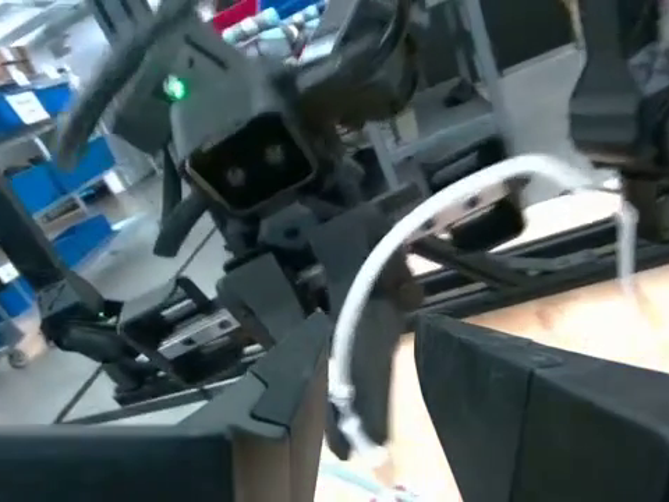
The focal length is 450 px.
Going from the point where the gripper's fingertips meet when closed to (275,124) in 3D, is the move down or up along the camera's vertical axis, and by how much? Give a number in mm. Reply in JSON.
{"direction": "up", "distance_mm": 68}

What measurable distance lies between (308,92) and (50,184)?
152.92 inches

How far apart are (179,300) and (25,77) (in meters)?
4.426

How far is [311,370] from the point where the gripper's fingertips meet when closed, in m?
0.038

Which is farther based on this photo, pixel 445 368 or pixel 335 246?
pixel 335 246

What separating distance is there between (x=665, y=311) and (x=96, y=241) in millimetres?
4158

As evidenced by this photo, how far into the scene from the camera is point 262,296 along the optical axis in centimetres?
17.8

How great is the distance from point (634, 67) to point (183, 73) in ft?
1.066

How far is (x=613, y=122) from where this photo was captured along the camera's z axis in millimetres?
350

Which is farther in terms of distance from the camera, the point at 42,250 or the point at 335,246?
the point at 42,250

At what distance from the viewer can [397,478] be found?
12.96 inches

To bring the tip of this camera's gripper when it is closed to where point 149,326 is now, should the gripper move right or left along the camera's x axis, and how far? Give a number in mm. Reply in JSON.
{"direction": "left", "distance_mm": 97}

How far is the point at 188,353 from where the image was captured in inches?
8.75

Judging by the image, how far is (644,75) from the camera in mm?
334

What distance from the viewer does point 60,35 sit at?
3.777 meters

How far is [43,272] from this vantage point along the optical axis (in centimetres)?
53.6

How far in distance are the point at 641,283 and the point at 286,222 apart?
0.352 metres

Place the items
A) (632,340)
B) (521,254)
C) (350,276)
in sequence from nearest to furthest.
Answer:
(350,276), (632,340), (521,254)

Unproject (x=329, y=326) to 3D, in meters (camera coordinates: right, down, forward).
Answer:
(-0.001, 0.016, 0.095)

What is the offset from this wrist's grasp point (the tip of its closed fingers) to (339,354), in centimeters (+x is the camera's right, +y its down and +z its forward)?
(-0.7, 1.4, 3.7)

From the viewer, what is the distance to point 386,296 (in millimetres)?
173

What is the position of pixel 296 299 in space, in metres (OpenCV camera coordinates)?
(-0.015, 0.018, 0.174)

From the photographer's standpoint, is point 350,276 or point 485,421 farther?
point 350,276

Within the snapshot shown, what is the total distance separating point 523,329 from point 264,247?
11.84 inches

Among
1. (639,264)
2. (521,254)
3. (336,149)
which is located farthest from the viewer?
(521,254)

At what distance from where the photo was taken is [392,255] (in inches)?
6.89

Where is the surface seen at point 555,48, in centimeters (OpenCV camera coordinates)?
(185.1, -170.0, 381.2)
